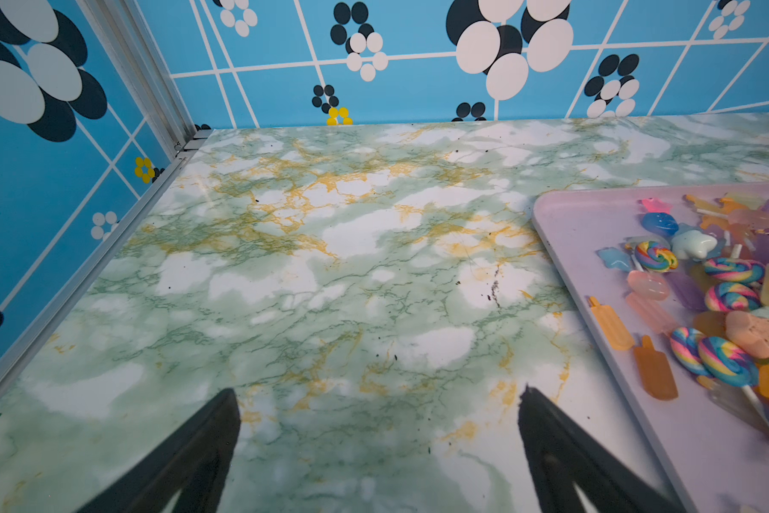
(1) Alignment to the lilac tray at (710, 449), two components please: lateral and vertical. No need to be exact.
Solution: 17 cm to the right, then 7 cm down
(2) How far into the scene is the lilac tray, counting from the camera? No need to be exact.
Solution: 15 cm
